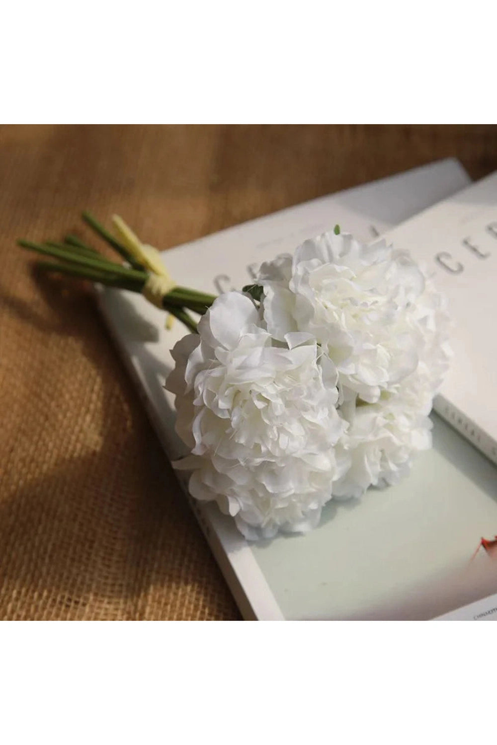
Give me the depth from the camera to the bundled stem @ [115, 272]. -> 640 millimetres
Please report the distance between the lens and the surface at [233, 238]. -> 670 millimetres
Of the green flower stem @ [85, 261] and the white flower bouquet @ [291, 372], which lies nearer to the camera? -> the white flower bouquet
